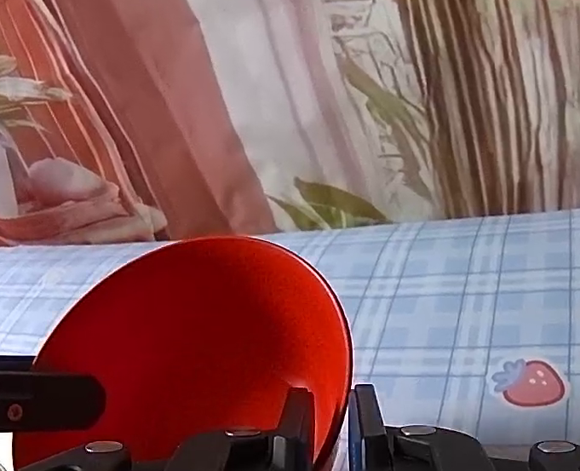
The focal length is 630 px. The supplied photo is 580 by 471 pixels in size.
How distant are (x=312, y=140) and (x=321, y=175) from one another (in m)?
0.031

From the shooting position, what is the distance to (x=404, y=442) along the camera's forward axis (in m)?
0.096

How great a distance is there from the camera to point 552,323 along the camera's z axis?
0.866 ft

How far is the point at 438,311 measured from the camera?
0.297m

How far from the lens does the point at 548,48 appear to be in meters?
0.330

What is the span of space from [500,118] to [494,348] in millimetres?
168

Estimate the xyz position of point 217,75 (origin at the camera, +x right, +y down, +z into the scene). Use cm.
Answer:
(-5.2, -11.2, 44.0)

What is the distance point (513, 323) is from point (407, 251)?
8.7 centimetres

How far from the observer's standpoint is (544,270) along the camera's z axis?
29.4 cm

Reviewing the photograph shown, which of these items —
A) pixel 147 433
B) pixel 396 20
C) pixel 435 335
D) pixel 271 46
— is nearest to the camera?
pixel 147 433

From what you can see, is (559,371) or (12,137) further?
(12,137)

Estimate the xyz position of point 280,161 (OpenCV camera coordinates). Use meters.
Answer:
(-0.007, -0.055, 0.472)

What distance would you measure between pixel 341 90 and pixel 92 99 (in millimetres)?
213

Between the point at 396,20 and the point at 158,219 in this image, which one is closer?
the point at 396,20

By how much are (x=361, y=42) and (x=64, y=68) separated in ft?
0.818

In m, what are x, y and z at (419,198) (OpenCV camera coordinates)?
(0.091, -0.027, 0.444)

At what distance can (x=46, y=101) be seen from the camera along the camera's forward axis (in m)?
0.515

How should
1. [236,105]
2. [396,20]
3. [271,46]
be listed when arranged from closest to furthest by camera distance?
[396,20], [271,46], [236,105]

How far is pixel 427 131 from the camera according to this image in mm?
404

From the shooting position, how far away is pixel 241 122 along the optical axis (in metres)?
0.462

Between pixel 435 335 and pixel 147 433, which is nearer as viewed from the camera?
pixel 147 433

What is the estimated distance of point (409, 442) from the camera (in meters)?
0.095

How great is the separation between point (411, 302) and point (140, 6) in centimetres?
27.8
